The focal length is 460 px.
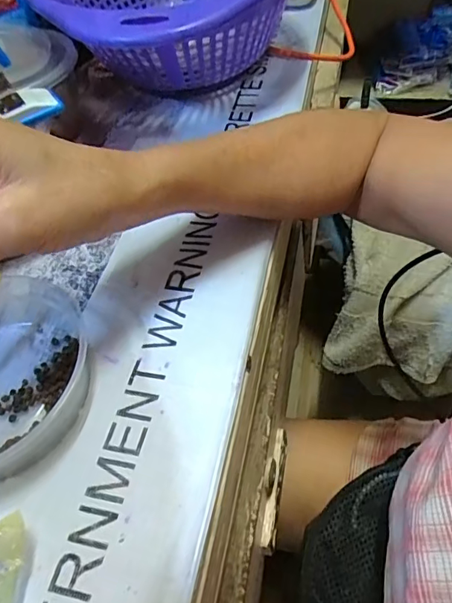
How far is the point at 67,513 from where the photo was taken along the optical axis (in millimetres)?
230

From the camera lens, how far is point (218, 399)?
10.05 inches

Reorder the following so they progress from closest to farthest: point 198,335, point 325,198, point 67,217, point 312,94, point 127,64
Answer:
point 67,217
point 198,335
point 325,198
point 127,64
point 312,94

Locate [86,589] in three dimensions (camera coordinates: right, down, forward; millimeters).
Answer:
(-61, 126, 210)

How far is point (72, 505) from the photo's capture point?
23.1cm

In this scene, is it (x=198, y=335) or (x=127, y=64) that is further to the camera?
(x=127, y=64)

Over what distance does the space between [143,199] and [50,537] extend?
0.548 feet

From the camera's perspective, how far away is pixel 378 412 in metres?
1.07

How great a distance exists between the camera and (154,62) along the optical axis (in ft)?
1.25

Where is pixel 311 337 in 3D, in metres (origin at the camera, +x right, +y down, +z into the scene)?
(0.206, 0.083, 1.103)

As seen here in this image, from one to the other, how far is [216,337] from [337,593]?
0.21 m

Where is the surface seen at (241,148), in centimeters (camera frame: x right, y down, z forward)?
(1.0, -9.1, 27.0)

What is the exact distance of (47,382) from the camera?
0.27 m

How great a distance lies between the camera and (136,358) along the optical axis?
0.28 metres

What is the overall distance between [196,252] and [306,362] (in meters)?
0.83

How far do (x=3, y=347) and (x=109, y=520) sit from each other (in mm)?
130

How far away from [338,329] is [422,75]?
0.57 meters

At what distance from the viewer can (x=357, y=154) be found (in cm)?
30.3

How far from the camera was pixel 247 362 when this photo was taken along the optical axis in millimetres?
280

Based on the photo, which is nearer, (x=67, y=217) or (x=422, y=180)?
(x=67, y=217)

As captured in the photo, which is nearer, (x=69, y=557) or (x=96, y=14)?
(x=69, y=557)

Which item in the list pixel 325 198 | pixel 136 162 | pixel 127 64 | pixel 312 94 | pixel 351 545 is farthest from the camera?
pixel 312 94

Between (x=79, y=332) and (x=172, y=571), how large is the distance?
0.475 feet
